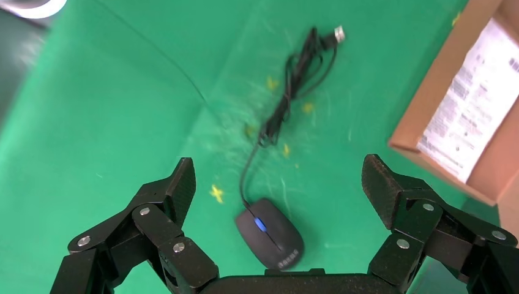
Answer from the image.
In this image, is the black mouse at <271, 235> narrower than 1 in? nope
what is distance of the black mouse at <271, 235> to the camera I'd estimate 0.315 m.
